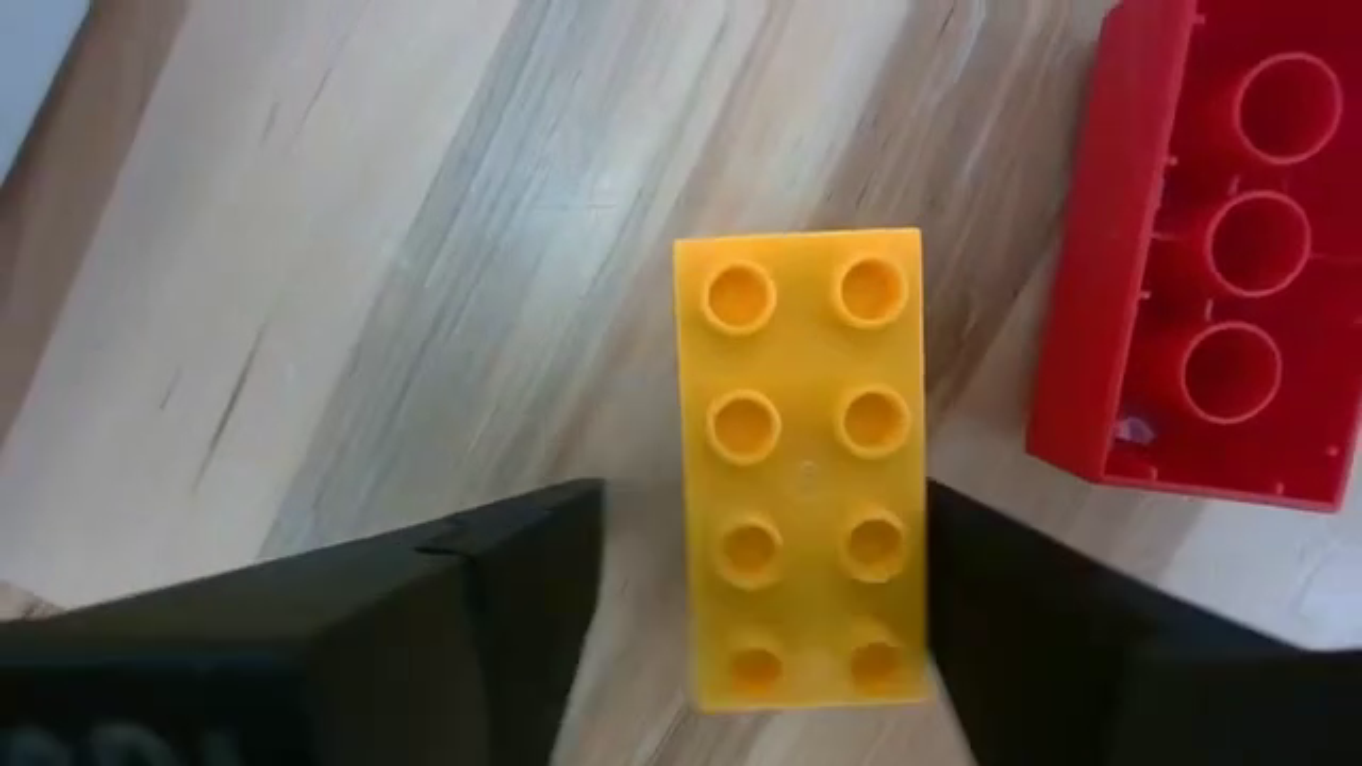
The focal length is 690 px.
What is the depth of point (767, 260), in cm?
8.4
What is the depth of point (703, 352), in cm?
8.6
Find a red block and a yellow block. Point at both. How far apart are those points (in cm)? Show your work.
Red block: at (1203, 256), depth: about 8.4 cm
Yellow block: at (805, 469), depth: about 8.7 cm
Gap in the image plane: about 5.5 cm
Depth gap = 8.7 - 8.4 = 0.3 cm
Distance = sqrt(gap in the image plane^2 + depth gap^2) = sqrt(5.5^2 + 0.3^2) = 5.5 cm
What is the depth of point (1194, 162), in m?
0.09
